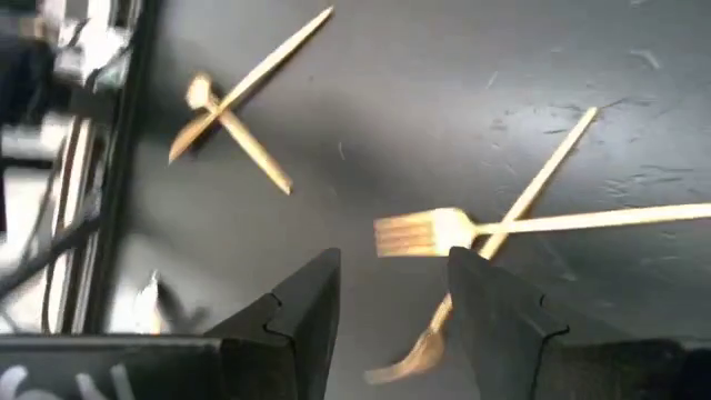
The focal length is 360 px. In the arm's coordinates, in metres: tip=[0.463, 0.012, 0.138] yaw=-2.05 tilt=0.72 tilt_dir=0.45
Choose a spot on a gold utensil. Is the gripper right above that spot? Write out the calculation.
Gold utensil: at (189, 133)
Where the gripper would land: (502, 241)
Gap right in the picture ≈ -0.303 m
Gap up in the picture ≈ 0.099 m
Picture right, in the arm's axes = (cos(yaw), sin(yaw)) = (cos(-2.05), sin(-2.05)) = (-0.461, -0.887)
Picture up, in the arm's axes = (-sin(yaw), cos(yaw)) = (0.887, -0.461)
Move = gap right * picture right + gap up * picture up = -0.303 * (-0.461, -0.887) + 0.099 * (0.887, -0.461) = (0.227, 0.223) m
New position = tip + move = (0.463, 0.012) + (0.227, 0.223) = (0.690, 0.235) m
Distance to move = sqrt(0.227^2 + 0.223^2) = 0.318 m
Lined up (within 0.02 m)? 0.318 >= 0.02, so no
